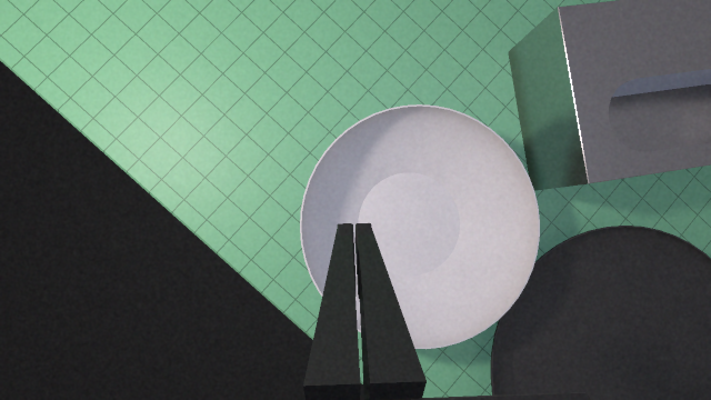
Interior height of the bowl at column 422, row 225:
1.6 inches
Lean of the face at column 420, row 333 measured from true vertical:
33°
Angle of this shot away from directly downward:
5°
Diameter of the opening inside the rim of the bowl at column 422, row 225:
6.5 inches
